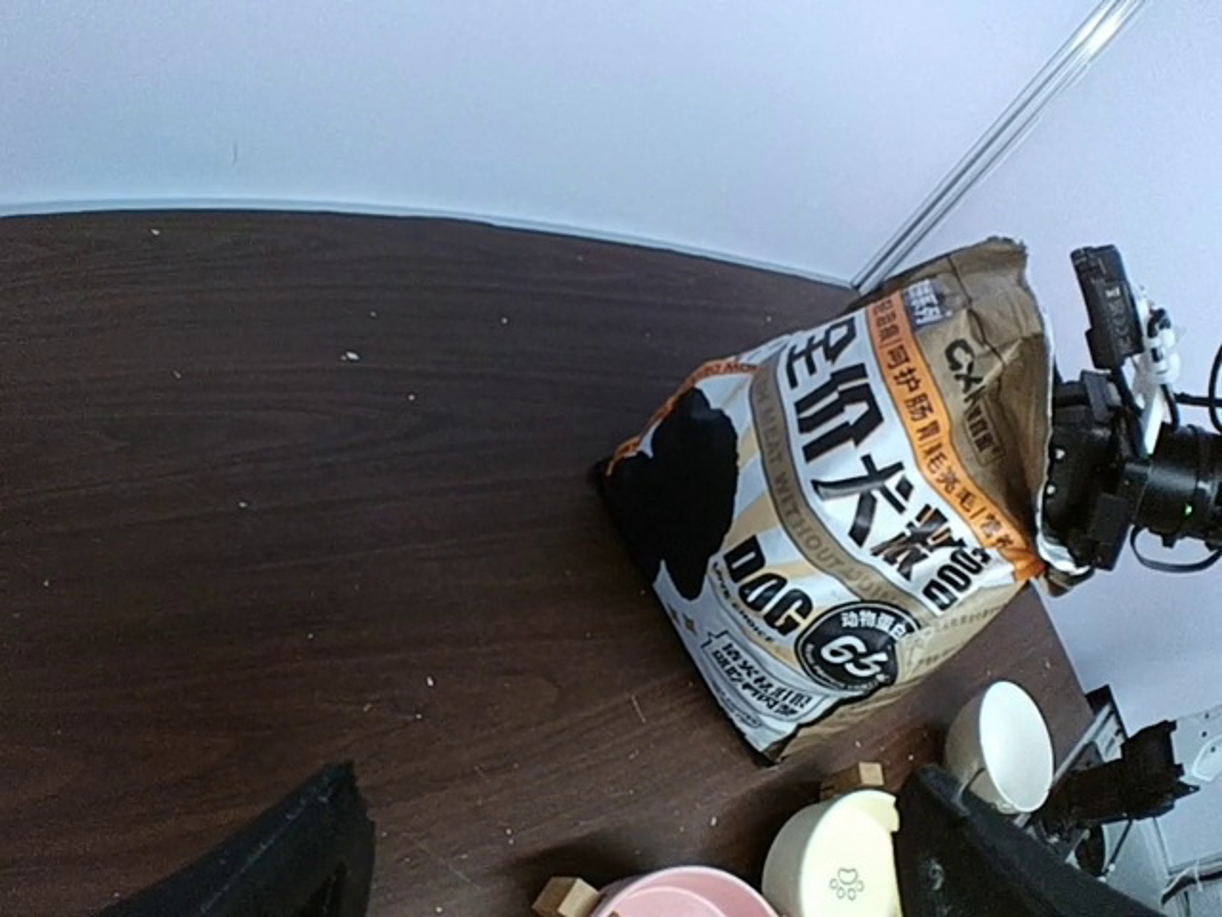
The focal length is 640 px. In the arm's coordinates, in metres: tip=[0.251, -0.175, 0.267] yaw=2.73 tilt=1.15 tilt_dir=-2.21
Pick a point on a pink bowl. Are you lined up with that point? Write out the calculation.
Pink bowl: pixel (684, 889)
Where the gripper would land, going straight down: (406, 865)
Gap right in the image ≈ 0.144 m
Gap up in the image ≈ -0.003 m
Image right, in the arm's axes = (cos(yaw), sin(yaw)) = (cos(2.73), sin(2.73)) = (-0.916, 0.400)
Image up, in the arm's axes = (-sin(yaw), cos(yaw)) = (-0.400, -0.916)
Move = gap right * image right + gap up * image up = 0.144 * (-0.916, 0.400) + (-0.003) * (-0.400, -0.916) = (-0.131, 0.060) m
Goal = tip + move = (0.251, -0.175) + (-0.131, 0.060) = (0.120, -0.115) m
Distance to move = sqrt((-0.131)^2 + 0.060^2) = 0.144 m
Lined up (within 0.02 m)? 0.144 >= 0.02, so no
